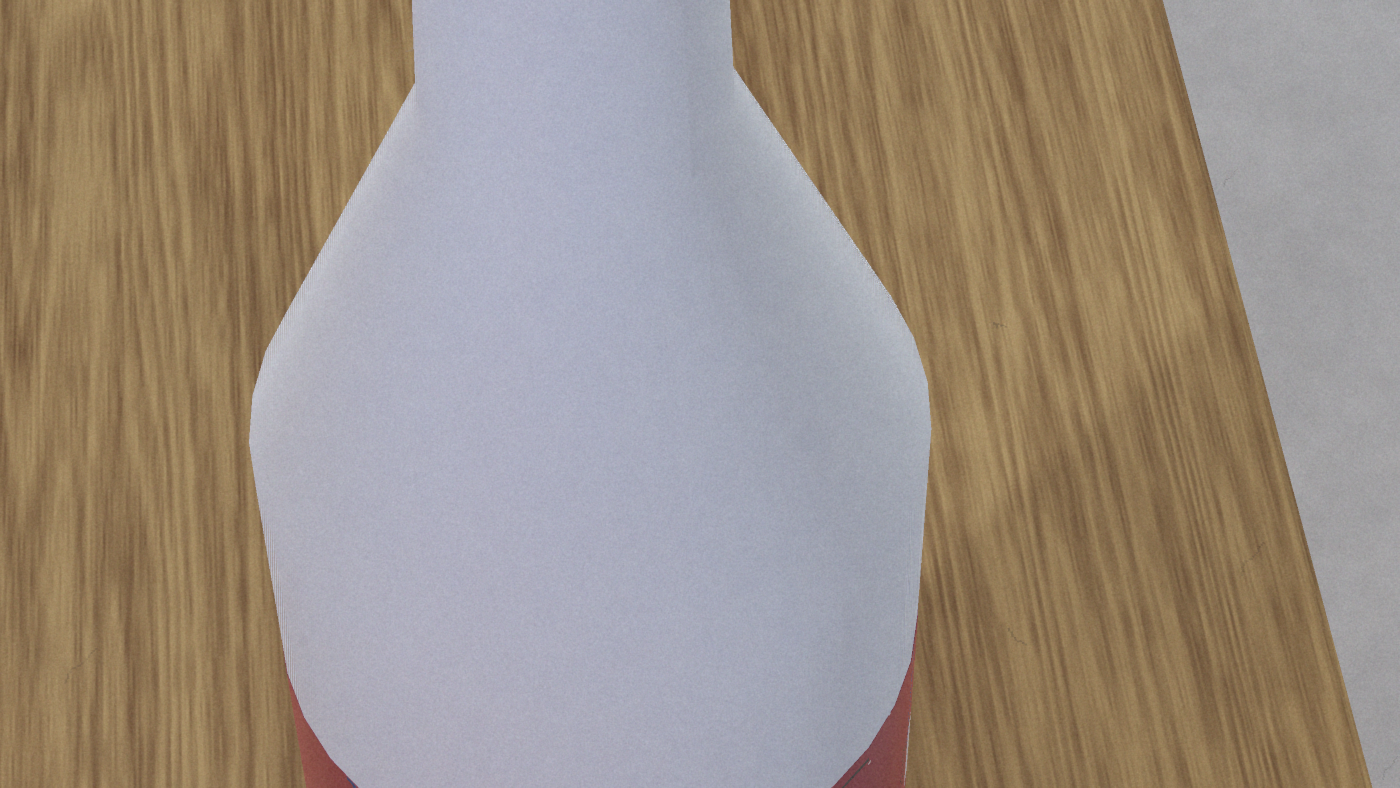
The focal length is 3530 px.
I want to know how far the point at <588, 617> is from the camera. About 36.6 centimeters
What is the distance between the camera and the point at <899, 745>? About 42.5 centimeters
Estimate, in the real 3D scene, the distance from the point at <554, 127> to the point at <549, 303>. About 2.1 centimeters
